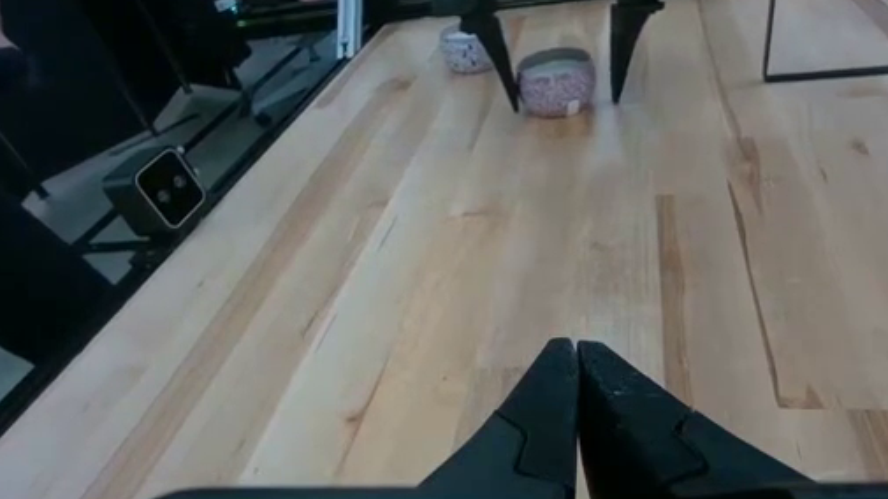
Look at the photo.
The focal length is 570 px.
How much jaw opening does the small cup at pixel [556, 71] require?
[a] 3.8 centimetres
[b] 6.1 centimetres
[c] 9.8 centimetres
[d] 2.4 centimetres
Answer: [b] 6.1 centimetres
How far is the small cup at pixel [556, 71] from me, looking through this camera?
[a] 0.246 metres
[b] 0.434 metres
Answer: [b] 0.434 metres
